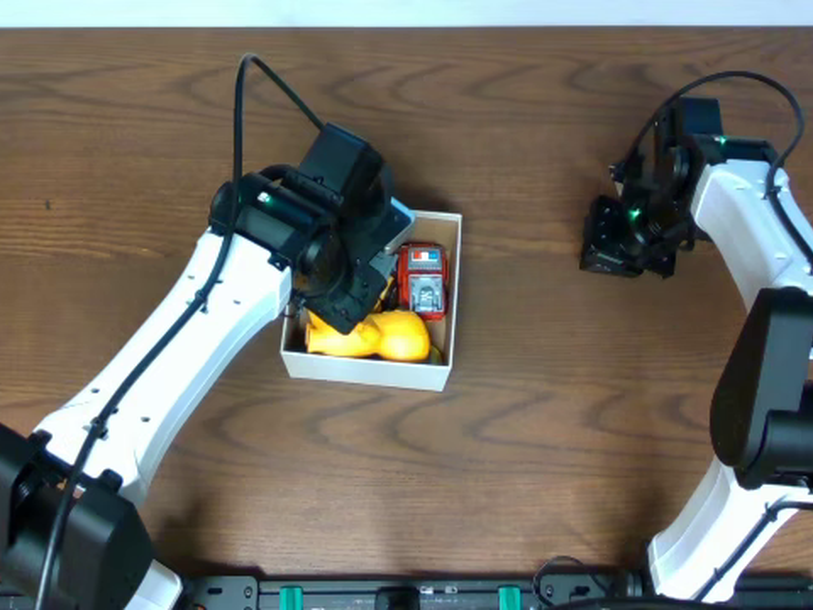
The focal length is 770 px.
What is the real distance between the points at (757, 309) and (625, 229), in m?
0.308
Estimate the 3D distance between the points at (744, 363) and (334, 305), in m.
0.330
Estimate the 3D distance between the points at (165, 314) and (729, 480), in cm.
40.6
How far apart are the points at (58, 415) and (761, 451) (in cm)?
43.7
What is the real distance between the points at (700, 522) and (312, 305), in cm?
36.4
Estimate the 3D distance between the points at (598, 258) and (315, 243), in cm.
41.1
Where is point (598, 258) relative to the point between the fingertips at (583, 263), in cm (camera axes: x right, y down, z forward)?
-1.2, 0.0, -9.4
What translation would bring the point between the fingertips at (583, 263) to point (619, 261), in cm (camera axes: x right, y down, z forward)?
0.8, 0.3, -9.8
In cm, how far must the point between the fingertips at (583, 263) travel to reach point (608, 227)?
10.3
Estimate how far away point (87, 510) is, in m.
0.401
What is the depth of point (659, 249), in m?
0.785
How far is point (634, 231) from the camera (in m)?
0.783
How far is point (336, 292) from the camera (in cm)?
66.0
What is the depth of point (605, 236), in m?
0.811
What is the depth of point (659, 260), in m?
0.823
